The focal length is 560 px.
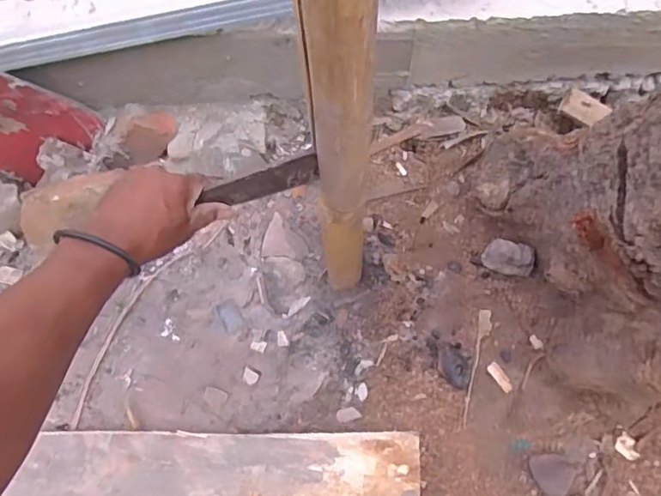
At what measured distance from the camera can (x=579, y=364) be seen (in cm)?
77.3

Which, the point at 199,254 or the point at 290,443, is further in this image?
the point at 199,254

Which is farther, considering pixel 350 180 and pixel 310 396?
pixel 310 396

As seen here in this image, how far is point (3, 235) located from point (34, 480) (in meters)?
0.43

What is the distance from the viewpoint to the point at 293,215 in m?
0.92

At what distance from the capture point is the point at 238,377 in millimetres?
865

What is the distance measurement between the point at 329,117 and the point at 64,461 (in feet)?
2.20

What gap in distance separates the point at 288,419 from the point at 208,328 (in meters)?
0.19

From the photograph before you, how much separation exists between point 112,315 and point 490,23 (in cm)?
71.3

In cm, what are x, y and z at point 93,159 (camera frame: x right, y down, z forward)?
(-40.0, -15.0, 94.0)

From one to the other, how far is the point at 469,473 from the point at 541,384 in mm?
178

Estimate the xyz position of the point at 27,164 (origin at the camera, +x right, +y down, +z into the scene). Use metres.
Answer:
(-0.542, -0.150, 0.992)

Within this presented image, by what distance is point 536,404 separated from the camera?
2.835 feet

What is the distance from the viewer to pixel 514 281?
0.90 meters

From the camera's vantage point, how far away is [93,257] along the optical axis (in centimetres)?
42.3

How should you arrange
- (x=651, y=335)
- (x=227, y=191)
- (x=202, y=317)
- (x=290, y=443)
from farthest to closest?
(x=202, y=317)
(x=290, y=443)
(x=651, y=335)
(x=227, y=191)

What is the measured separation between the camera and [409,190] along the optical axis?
0.93 meters

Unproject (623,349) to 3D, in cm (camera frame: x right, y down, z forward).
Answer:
(35.0, 12.1, 66.3)

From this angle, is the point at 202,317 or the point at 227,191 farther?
the point at 202,317

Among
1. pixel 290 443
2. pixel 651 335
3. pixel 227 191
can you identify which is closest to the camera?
pixel 227 191

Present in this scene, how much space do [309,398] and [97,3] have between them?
2.121 ft

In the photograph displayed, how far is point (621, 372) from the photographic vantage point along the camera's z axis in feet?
2.21

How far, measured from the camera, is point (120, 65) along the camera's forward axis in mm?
798
